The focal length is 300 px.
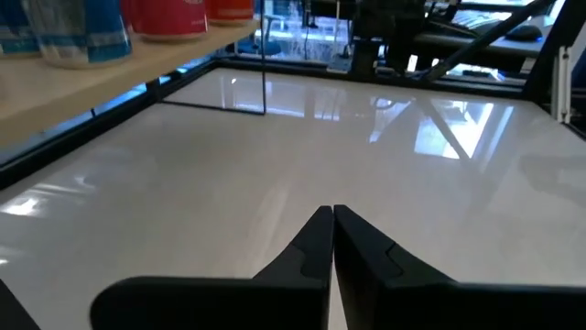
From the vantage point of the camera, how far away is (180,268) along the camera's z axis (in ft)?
0.79

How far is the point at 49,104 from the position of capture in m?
0.14

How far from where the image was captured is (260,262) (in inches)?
9.81

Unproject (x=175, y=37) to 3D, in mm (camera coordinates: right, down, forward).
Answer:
(-101, -111, 248)

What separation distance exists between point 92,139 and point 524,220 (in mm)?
541

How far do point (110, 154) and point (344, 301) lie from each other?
0.39 m

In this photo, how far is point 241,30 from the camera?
0.35m

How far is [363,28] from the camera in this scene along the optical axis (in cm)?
61.7

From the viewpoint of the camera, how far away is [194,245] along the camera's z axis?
0.858 feet

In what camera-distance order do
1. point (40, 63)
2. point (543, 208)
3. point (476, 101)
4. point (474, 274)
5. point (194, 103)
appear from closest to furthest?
1. point (40, 63)
2. point (474, 274)
3. point (543, 208)
4. point (194, 103)
5. point (476, 101)

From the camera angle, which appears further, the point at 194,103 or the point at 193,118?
the point at 194,103

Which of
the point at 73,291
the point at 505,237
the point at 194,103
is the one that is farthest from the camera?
the point at 194,103

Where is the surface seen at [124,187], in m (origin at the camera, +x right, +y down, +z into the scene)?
(-0.189, 0.021, 0.326)

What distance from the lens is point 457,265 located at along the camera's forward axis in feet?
0.84

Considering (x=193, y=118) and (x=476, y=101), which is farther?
(x=476, y=101)

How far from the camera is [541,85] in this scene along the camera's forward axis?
0.60 meters

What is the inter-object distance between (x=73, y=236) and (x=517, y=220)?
1.421 feet

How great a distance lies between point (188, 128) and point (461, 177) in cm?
38.7

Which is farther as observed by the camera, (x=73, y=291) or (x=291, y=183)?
(x=291, y=183)

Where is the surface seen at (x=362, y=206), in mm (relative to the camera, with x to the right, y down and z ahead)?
(71, 41, 316)

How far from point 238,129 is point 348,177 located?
19.2 cm

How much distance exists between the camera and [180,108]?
0.51 meters

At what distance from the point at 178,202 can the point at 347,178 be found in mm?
193
